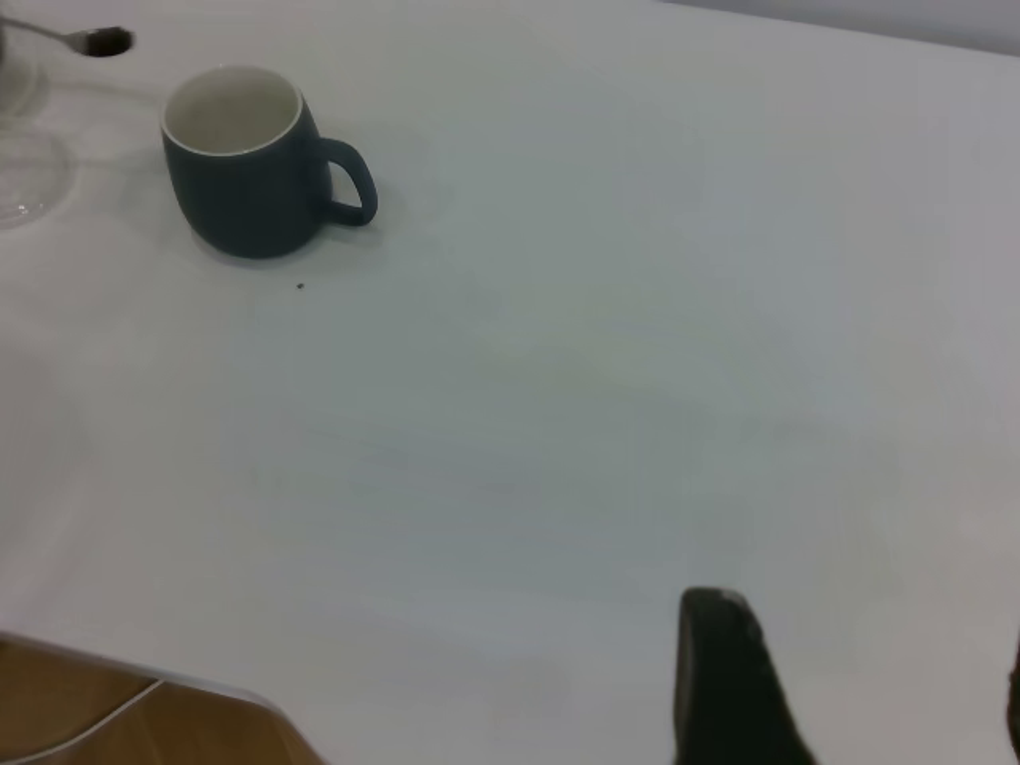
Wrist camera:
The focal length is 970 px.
How much jaw opening does the cup require? I need it in centimeters. Use a full sentence.

From the image, the width of the cup is estimated at 9.4 cm.

What's the distance from my viewpoint to the cup? I need it in centimeters. Use a full sentence.

The distance from the camera to the cup is 53.2 cm.

